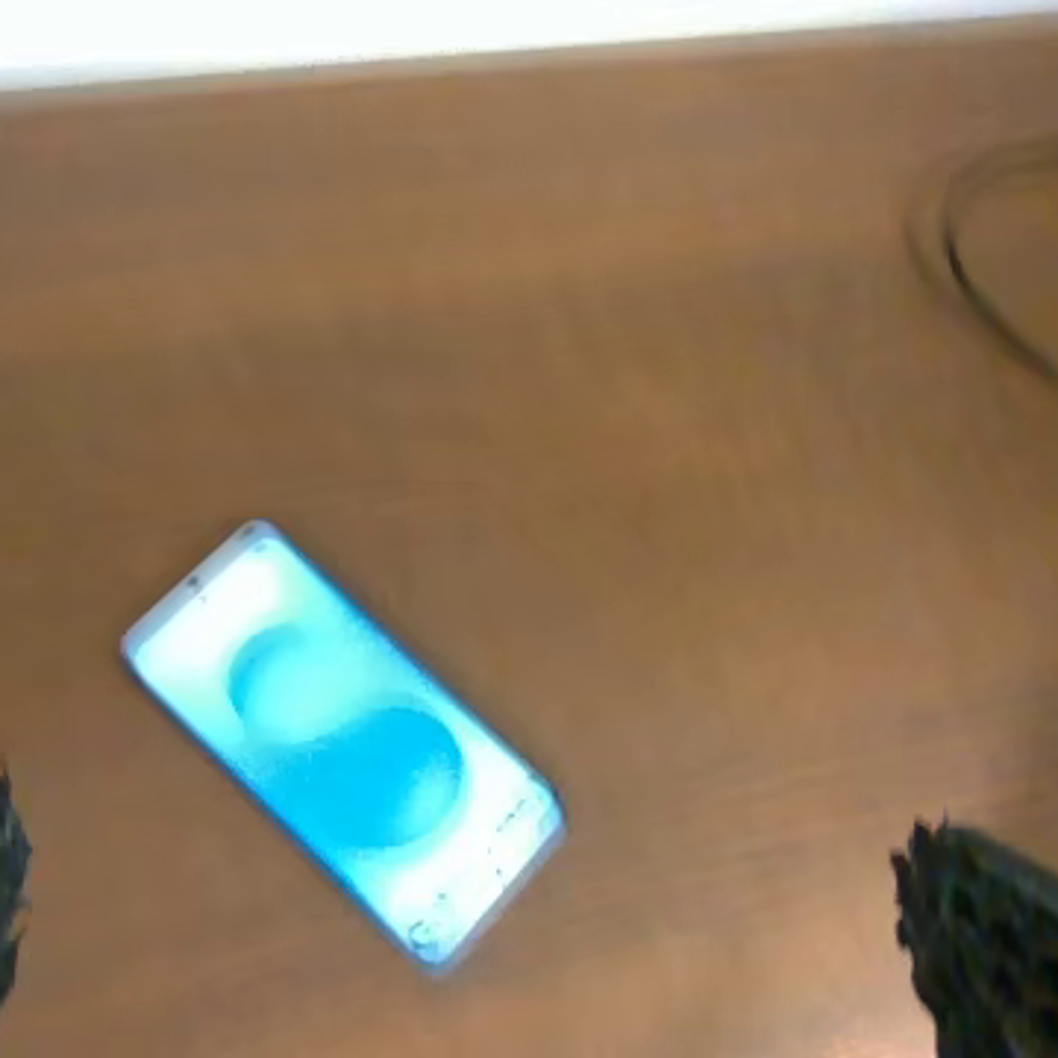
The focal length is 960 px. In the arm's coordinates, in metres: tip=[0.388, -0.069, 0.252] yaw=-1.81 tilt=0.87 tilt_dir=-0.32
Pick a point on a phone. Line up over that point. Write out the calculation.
Phone: at (357, 750)
Going straight down, the gripper lands at: (403, 926)
Error right in the image ~ -0.020 m
Error up in the image ~ 0.060 m
Image right, in the arm's axes = (cos(yaw), sin(yaw)) = (cos(-1.81), sin(-1.81)) = (-0.237, -0.972)
Image up, in the arm's axes = (-sin(yaw), cos(yaw)) = (0.972, -0.237)
Move = error right * image right + error up * image up = -0.020 * (-0.237, -0.972) + 0.060 * (0.972, -0.237) = (0.063, 0.005) m
Goal = tip + move = (0.388, -0.069) + (0.063, 0.005) = (0.451, -0.064) m
Length of the move = sqrt(0.063**2 + 0.005**2) = 0.063 m
Lined up before the move (within 0.02 m)? 0.063 >= 0.02, so no
